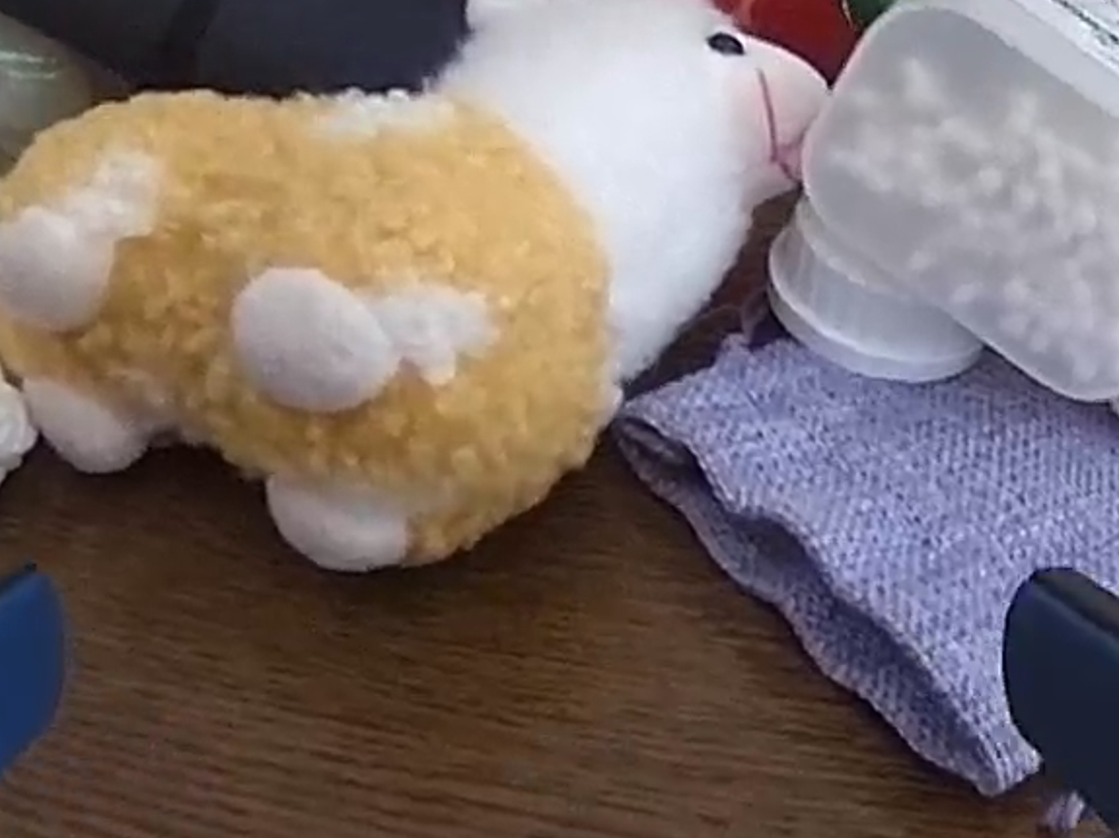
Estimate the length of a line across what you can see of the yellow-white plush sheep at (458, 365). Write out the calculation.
True size ≈ 6.2 cm
Endpoints: (371, 95), (508, 517)
Size in the image = √((508 - 371)² + (517 - 95)²) = 444 px
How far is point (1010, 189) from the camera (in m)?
0.209
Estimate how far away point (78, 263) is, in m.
0.204
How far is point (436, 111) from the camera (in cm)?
20.5
